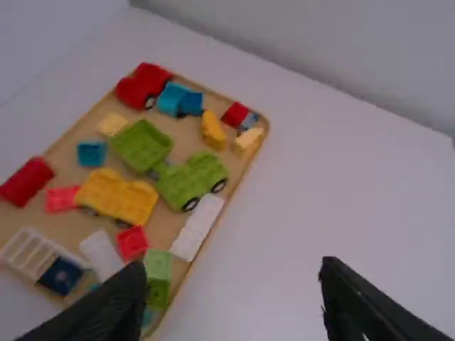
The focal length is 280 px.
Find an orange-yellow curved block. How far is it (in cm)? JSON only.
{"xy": [212, 131], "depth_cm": 41.7}
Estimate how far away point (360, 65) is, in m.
0.516
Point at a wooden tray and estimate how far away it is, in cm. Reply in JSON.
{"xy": [180, 280], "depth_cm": 33.4}
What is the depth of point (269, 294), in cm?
34.6
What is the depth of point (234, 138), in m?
0.453
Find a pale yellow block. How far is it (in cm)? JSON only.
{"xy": [112, 126], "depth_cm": 41.6}
